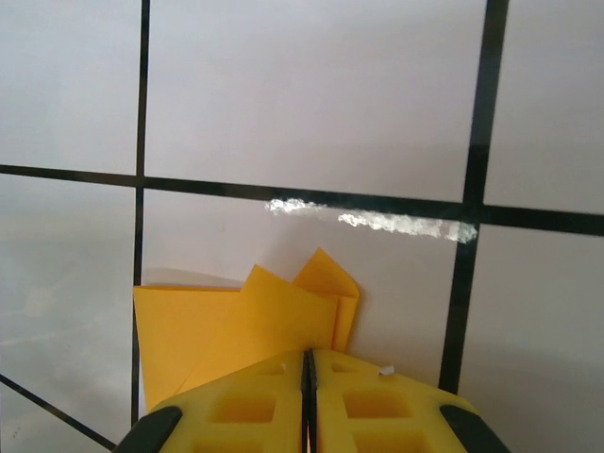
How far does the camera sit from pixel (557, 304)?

0.069m

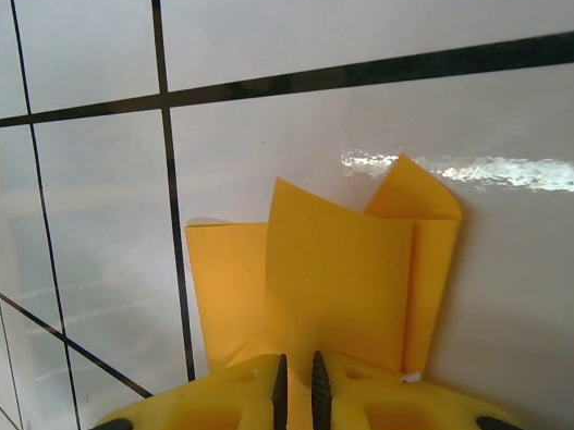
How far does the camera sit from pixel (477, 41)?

0.062m

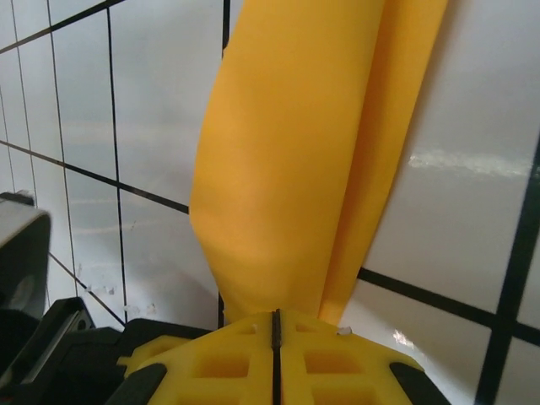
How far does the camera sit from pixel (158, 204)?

0.174m

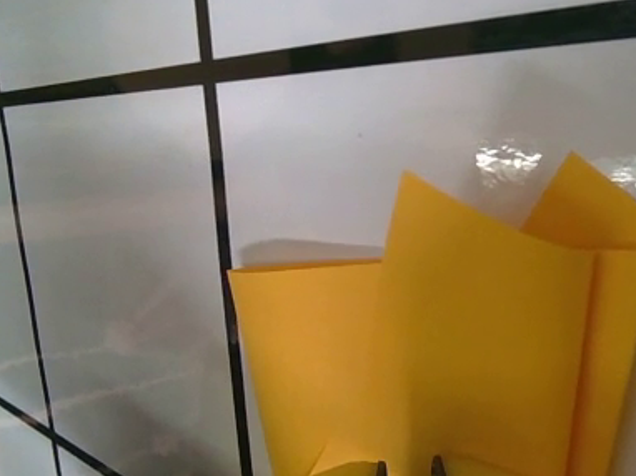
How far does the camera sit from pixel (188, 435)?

0.147m

